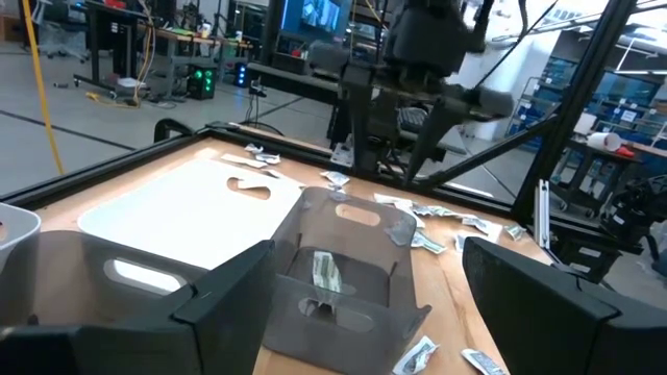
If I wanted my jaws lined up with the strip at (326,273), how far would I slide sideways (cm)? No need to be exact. Left by 2 centimeters
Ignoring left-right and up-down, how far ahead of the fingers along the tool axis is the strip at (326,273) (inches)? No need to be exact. ~9 inches
